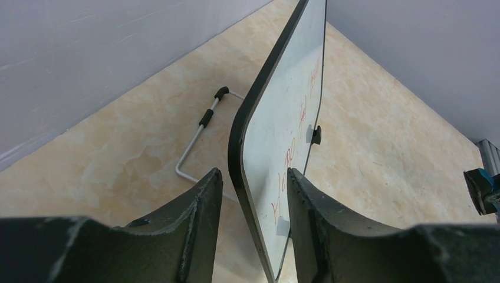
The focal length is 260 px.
(1) What's the z-distance of the whiteboard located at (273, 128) from the camera?
Solution: about 15.4 centimeters
(2) Is the tool tip left of the whiteboard? Return a boolean.
Solution: true
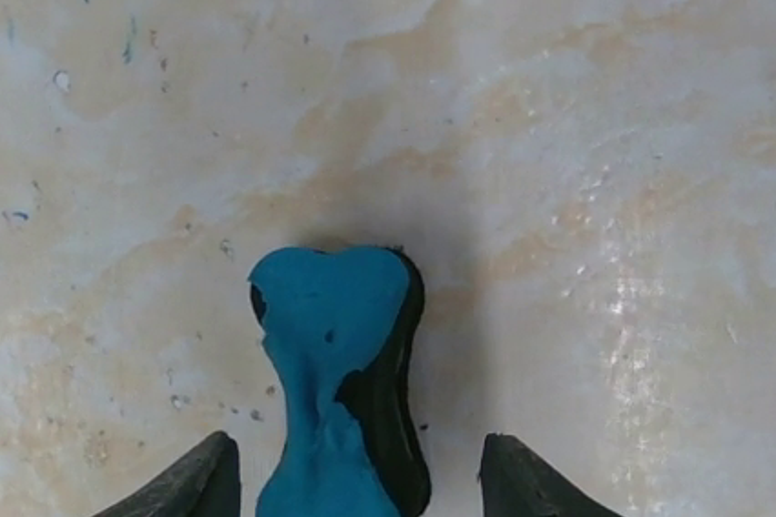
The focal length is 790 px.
(3) What's the z-distance of the blue cloth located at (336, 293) from the camera?
Solution: about 17.3 centimeters
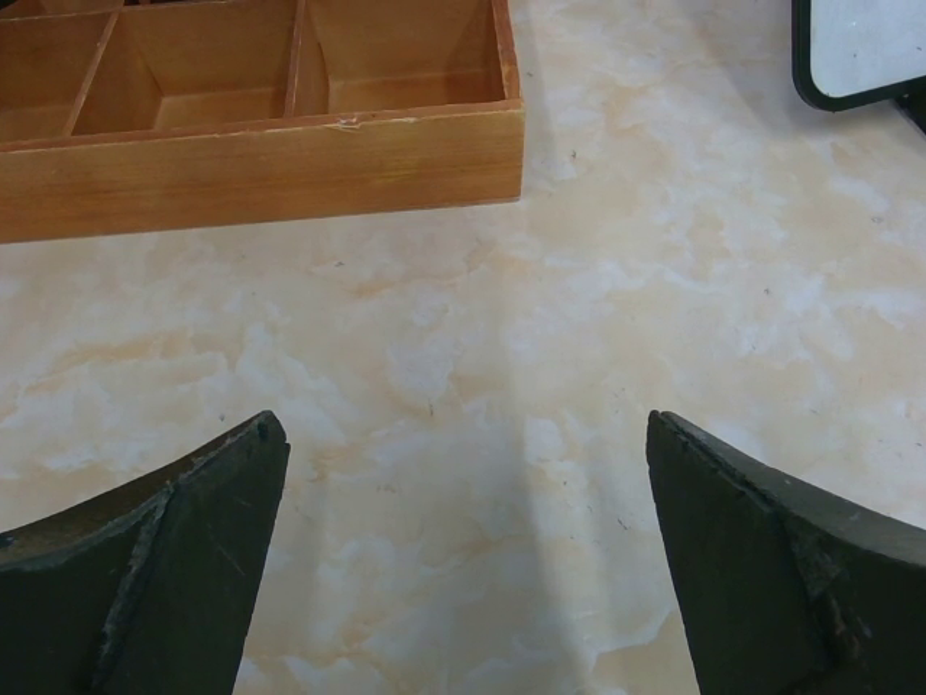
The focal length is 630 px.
(4) What's the z-distance of the whiteboard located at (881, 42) from the camera?
Solution: about 25.2 centimeters
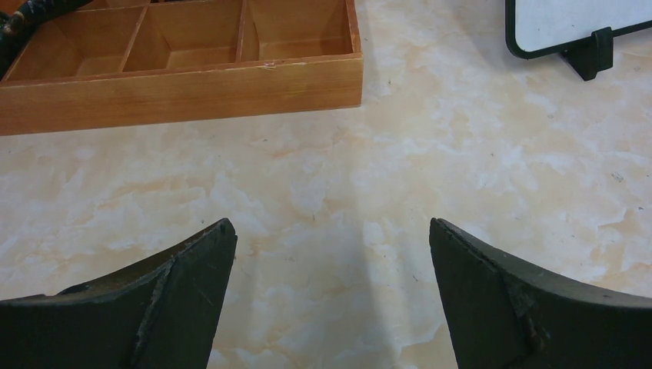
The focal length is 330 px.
(5) What's the z-distance of the whiteboard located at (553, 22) from the camera?
Solution: about 25.2 centimeters
